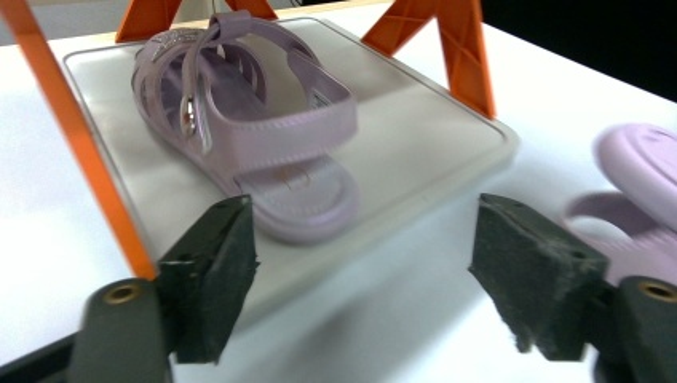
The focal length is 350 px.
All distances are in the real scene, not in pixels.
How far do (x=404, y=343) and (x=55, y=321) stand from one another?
136 mm

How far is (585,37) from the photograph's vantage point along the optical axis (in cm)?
52.4

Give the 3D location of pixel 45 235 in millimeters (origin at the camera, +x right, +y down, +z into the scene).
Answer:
(-134, 20, 157)

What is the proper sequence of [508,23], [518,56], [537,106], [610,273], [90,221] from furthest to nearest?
[508,23] → [518,56] → [537,106] → [90,221] → [610,273]

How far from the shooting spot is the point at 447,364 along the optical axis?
137 mm

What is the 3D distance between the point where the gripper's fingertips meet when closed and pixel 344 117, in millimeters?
47

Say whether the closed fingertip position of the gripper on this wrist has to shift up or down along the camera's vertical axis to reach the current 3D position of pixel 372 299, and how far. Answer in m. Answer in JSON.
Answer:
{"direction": "down", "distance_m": 0.040}

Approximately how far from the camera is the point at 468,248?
18.1 centimetres

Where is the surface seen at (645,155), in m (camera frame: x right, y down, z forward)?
(0.119, -0.014, 0.133)

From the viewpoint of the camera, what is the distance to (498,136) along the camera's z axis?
0.240m

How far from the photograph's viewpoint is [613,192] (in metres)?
0.171

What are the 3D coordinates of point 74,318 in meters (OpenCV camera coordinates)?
(-0.102, 0.049, 0.133)

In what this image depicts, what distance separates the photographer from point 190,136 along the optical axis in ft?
0.550

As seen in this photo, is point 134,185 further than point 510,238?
Yes

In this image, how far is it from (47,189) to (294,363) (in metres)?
0.154

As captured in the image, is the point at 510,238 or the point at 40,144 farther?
the point at 40,144

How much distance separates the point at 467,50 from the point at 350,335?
20.7 centimetres

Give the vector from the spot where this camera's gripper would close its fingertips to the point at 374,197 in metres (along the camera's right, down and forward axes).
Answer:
(0.009, -0.005, 0.072)

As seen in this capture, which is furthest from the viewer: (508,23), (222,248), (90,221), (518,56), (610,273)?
(508,23)

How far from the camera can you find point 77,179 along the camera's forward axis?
18.2 cm

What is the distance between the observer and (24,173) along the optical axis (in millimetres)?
181

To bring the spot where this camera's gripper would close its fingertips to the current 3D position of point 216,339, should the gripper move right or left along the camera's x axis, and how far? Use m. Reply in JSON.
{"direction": "left", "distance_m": 0.035}

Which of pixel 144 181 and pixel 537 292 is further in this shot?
pixel 144 181

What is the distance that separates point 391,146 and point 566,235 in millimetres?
151

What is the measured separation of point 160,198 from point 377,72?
200 mm

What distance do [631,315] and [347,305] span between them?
0.107 meters

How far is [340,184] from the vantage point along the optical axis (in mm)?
168
